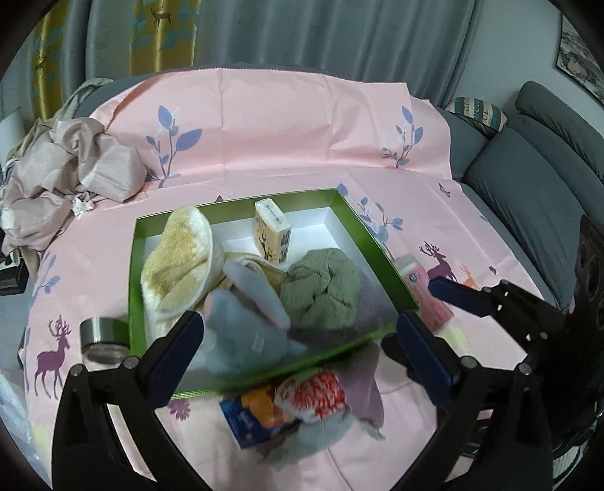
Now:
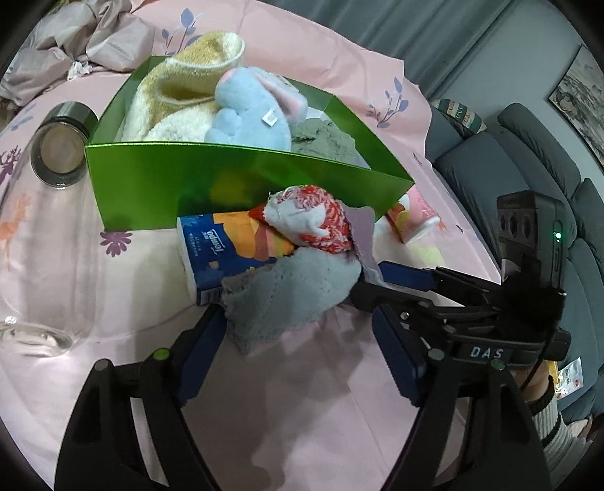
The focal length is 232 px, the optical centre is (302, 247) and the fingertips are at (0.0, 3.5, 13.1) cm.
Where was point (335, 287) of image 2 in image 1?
[331, 439]
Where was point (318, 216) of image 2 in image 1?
[308, 414]
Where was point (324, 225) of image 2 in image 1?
[315, 415]
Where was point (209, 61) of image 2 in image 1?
[189, 247]
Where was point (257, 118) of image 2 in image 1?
[247, 348]
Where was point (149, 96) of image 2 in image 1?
[154, 293]
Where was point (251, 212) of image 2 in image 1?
[267, 391]
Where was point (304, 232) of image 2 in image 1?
[302, 419]
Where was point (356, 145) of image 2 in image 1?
[366, 255]
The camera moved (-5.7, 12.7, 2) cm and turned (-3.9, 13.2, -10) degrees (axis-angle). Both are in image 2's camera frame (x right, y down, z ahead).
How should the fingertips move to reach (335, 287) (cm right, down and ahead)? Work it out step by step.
Same point in image 1: (331, 439)
Lens distortion: too large to triangulate
Depth ≈ 13.2 cm
Right of the camera = (x - centre x) × depth / focal length = (335 - 302) × 13.2 / 232 = 1.9 cm
Down from the camera = (y - centre y) × depth / focal length = (287 - 247) × 13.2 / 232 = 2.3 cm
From the fingertips = (right, down, depth) - fingertips = (1.9, 2.3, 13.2) - (0.0, 3.5, 13.1) = (1.9, -1.2, 0.1) cm
Is that point where the fingertips would close? maybe
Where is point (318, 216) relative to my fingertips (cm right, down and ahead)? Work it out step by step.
Same point in image 1: (308, 414)
Lens distortion: too large to triangulate
Depth ≈ 12.3 cm
Right of the camera = (x - centre x) × depth / focal length = (318 - 302) × 12.3 / 232 = 0.8 cm
Down from the camera = (y - centre y) × depth / focal length = (216 - 247) × 12.3 / 232 = -1.6 cm
From the fingertips = (right, down, depth) - fingertips = (0.8, -1.6, 12.3) - (0.0, 3.5, 13.1) = (0.8, -5.1, -0.8) cm
Is that point where the fingertips would close? no
